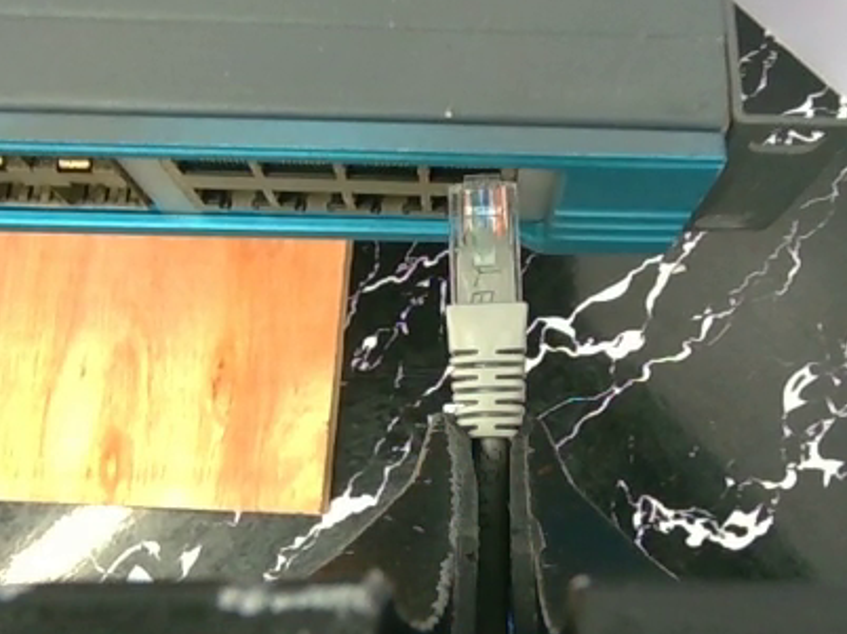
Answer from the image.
Q: How far is it from the wooden board seen at 129,371 over to the connector seen at 485,314? A rough figure will do.
A: About 35 cm.
Q: What's the end-to-end length of the connector? A rough figure will do.
A: About 4 cm.
Q: What distance is the wooden board from the camera at? A rough figure will do.
A: About 42 cm.
Q: How far away from the viewer does the connector sit? A rough figure will do.
A: About 13 cm.
